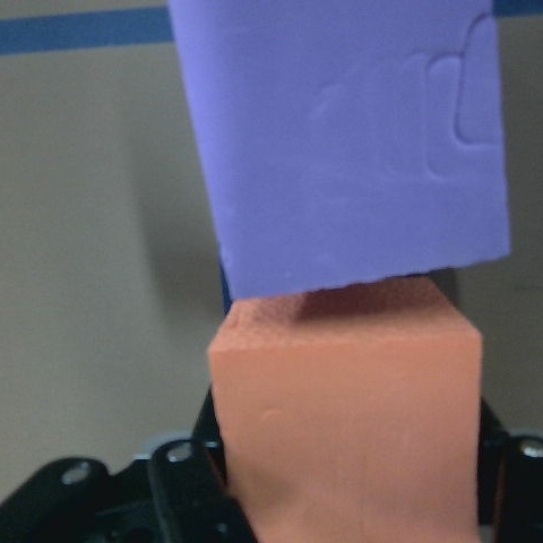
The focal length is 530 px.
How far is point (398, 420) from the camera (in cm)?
11.2
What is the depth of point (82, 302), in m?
0.176
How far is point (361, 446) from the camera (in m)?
0.114
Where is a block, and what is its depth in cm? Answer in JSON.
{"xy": [347, 387], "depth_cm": 11.1}
